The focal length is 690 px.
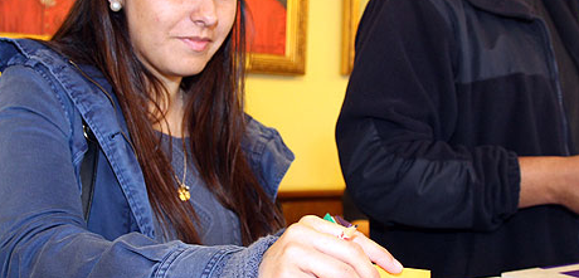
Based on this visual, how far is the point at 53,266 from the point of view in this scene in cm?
90

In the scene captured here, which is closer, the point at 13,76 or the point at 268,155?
the point at 13,76

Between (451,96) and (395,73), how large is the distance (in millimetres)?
137

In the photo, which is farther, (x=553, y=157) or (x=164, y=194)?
(x=553, y=157)

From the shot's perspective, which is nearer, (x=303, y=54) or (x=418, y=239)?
(x=418, y=239)

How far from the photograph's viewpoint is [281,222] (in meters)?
1.48

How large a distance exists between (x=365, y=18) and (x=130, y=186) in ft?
2.47

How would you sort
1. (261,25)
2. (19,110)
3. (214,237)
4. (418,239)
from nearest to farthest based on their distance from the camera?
(19,110) < (214,237) < (418,239) < (261,25)

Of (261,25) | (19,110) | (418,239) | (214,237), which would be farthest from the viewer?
(261,25)

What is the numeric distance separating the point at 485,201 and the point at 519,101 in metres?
0.28

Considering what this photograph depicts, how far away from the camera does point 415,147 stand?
1450mm

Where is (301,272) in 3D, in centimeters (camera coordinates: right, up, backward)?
(1, -14, -74)

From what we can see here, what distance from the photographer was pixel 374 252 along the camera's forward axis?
0.75 meters

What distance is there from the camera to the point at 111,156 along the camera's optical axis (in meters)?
1.15

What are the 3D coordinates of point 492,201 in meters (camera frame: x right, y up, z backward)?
(0.43, -0.13, -1.46)

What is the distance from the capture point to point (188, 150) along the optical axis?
1417mm

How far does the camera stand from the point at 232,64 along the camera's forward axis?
5.12ft

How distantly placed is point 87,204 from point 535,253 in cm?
102

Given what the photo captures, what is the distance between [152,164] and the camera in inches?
48.3

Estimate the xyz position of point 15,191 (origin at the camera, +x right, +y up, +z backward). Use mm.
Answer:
(-396, -76, -979)

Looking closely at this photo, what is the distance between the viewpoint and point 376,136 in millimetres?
1479

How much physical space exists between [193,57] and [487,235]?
0.78 m

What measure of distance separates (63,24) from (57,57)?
199mm
